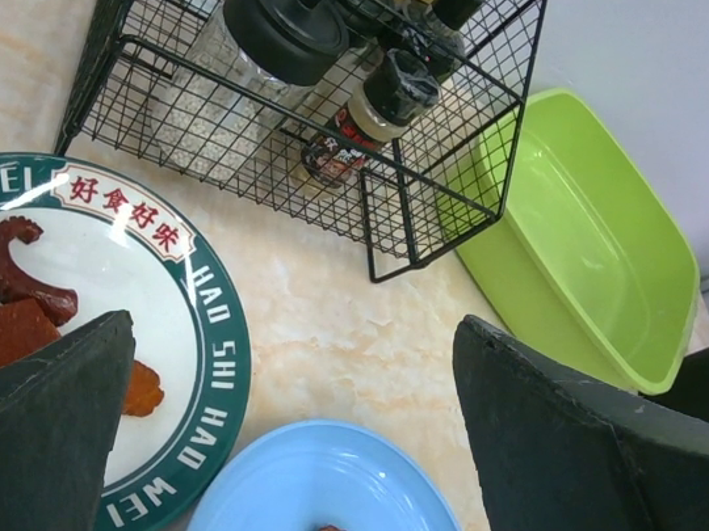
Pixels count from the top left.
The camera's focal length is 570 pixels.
Question: Can you tell how far pixel (289, 286) is from the camera? In millimetres, please.
Answer: 390 millimeters

Question: What distance separates pixel (432, 25) from the camera? In millimetres, please.
Answer: 355 millimeters

Question: Need to know the nearer one: pixel (398, 28) or pixel (131, 411).
Answer: pixel (131, 411)

Question: what's the real distance pixel (131, 411) to pixel (435, 434)
In millimetres, please.
Answer: 231 millimeters

Question: From where this photo was taken, how far away is pixel (247, 133)? In millimetres, please.
Answer: 310 millimeters

Question: the camera and pixel (175, 470) more than 100 millimeters apart? True or false?
Answer: true

Question: I'm wondering how far pixel (247, 133) is from pixel (398, 28). In millimetres, please.
Answer: 117 millimeters

